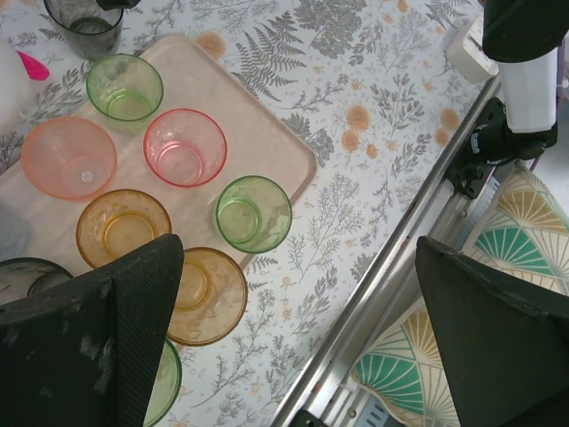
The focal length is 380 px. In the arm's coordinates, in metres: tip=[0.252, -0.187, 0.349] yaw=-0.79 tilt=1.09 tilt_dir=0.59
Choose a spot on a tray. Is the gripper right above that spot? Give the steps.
Tray: pixel (37, 224)
Spot straight below the gripper: (222, 255)
Gap right in the picture ≈ -0.183 m
Gap up in the picture ≈ 0.033 m
Picture right, in the arm's axes = (cos(yaw), sin(yaw)) = (cos(-0.79), sin(-0.79)) = (0.704, -0.710)
Picture up, in the arm's axes = (-sin(yaw), cos(yaw)) = (0.710, 0.704)
Move = gap right × picture right + gap up × picture up = -0.183 × (0.704, -0.710) + 0.033 × (0.710, 0.704) = (-0.105, 0.153) m
Target = tip + move = (0.252, -0.187) + (-0.105, 0.153) = (0.147, -0.034) m
Length of the move = √((-0.105)² + 0.153²) = 0.186 m
Lined up (within 0.02 m)? 0.186 ≥ 0.02, so no
